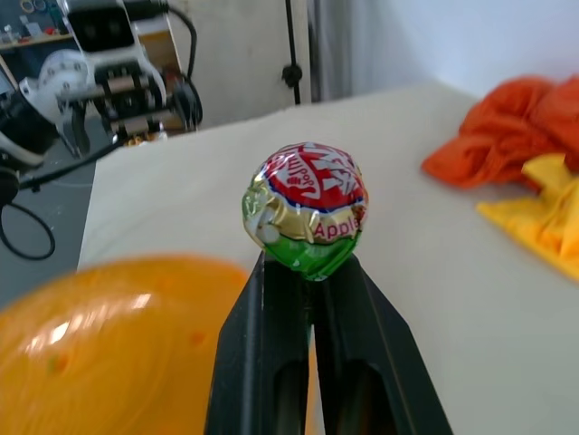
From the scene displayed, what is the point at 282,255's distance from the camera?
7.0 cm

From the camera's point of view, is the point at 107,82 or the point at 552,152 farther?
the point at 552,152

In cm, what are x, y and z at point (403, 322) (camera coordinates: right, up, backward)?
(2.3, -2.0, -6.6)

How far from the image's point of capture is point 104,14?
0.263 m

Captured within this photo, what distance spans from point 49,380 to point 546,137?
2.108ft

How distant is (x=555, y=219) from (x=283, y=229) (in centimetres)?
48.9

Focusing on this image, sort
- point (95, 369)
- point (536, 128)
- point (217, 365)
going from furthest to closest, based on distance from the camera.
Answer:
point (536, 128), point (95, 369), point (217, 365)

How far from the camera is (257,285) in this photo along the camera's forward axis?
69 millimetres

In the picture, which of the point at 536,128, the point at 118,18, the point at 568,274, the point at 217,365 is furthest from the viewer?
the point at 536,128

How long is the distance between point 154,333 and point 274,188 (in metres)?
0.167

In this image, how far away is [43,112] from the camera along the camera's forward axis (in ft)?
1.102

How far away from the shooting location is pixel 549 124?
1.695ft

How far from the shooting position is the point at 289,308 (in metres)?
0.065

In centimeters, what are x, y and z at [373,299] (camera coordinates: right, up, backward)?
(1.7, -1.6, -6.8)

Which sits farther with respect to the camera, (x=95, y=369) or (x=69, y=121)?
(x=69, y=121)

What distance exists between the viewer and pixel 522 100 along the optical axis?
22.92 inches

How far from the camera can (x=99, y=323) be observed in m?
0.205

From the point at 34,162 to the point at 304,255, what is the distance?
0.392 metres

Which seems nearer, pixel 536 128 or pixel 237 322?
pixel 237 322

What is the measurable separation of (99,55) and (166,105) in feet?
0.200

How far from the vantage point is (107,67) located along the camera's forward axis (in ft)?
0.925

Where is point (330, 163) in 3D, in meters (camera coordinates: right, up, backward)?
(0.010, 0.011, -0.074)

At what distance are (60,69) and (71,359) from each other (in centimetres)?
26.3
